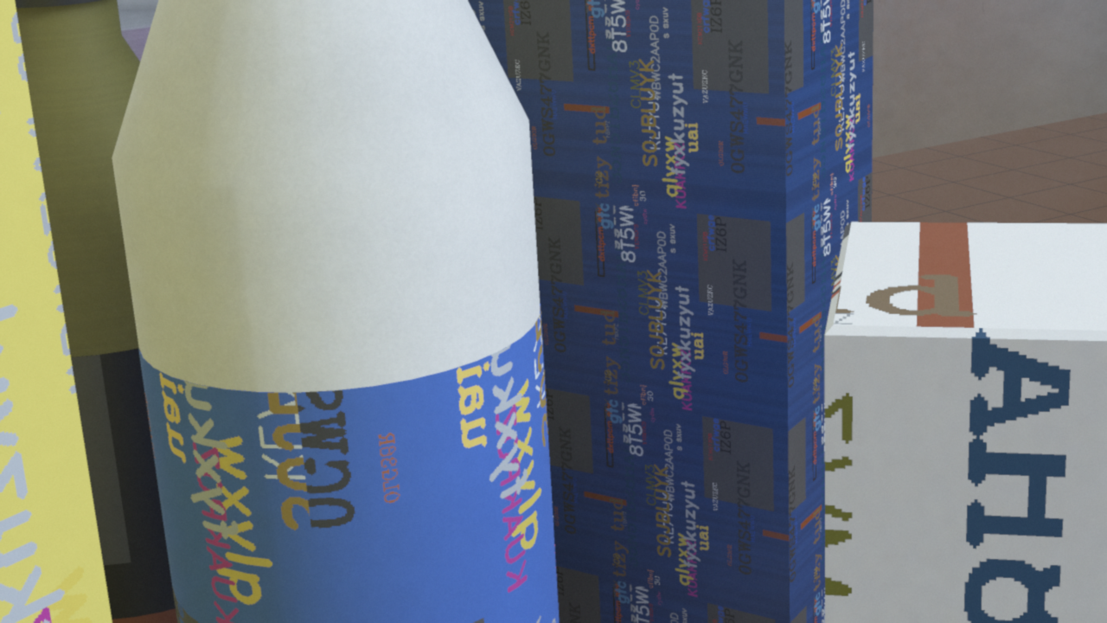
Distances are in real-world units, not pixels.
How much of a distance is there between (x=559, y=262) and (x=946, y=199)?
1.964ft

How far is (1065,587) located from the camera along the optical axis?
0.167 meters

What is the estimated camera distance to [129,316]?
0.363m

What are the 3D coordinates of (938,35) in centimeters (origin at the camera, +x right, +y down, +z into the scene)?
(66.6, -47.6, 282.3)

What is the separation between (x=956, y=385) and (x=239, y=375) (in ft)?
0.488

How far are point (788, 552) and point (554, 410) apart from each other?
0.228ft

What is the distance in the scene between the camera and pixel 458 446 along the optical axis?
0.944 feet

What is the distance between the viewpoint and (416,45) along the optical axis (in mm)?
274

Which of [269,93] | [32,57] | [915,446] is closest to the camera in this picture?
[915,446]

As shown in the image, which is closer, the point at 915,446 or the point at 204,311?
the point at 915,446

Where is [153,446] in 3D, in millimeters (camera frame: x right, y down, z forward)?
(-75, 25, 307)

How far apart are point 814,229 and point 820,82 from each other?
34mm

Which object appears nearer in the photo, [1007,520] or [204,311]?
[1007,520]

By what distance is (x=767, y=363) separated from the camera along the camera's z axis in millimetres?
378

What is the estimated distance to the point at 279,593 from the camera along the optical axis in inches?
11.40

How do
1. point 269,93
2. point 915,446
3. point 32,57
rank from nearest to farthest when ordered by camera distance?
1. point 915,446
2. point 269,93
3. point 32,57

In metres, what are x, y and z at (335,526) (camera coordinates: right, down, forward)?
(-0.038, 0.037, 0.284)

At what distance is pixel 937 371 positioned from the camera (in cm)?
16.2

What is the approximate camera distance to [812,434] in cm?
39.3

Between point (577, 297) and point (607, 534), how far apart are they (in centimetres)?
6.3

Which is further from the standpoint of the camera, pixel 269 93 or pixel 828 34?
pixel 828 34

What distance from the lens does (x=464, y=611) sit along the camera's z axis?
297mm

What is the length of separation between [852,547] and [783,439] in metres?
0.212
